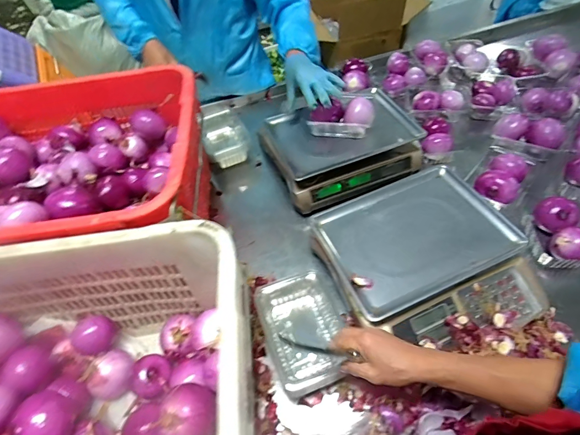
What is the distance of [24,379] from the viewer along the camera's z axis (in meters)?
0.526

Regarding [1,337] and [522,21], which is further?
[522,21]

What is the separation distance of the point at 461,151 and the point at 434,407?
617mm

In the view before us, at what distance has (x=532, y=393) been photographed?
15.12 inches

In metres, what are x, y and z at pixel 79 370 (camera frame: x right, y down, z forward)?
(-0.365, 0.264, 0.594)

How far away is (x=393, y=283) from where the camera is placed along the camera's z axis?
603 millimetres

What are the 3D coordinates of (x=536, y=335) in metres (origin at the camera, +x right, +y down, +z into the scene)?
(0.434, 0.207, 0.602)

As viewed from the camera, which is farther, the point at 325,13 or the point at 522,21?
the point at 325,13

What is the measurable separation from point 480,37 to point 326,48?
872 millimetres

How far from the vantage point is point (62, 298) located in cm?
58.0

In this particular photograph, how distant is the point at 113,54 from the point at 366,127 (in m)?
1.670

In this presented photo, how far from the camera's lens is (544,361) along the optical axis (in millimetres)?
399

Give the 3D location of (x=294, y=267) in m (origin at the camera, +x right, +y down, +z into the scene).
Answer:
(0.011, 0.110, 0.758)

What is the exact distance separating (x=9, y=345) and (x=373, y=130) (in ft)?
2.637

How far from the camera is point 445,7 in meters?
2.086

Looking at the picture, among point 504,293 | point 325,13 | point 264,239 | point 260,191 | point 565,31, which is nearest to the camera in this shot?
point 504,293

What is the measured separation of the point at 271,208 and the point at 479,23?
2396 millimetres

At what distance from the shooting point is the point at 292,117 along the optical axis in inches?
34.40

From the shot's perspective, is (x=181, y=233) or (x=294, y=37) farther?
(x=294, y=37)

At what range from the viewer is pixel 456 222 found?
0.677m

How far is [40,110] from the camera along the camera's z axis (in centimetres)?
76.6

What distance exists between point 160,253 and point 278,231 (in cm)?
35.0

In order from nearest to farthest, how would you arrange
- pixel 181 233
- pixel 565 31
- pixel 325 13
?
pixel 181 233
pixel 565 31
pixel 325 13
